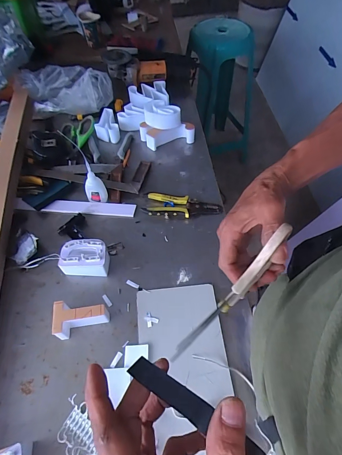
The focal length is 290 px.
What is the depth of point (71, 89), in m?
0.738
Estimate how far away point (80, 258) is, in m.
0.518
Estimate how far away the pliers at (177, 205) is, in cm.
62.7
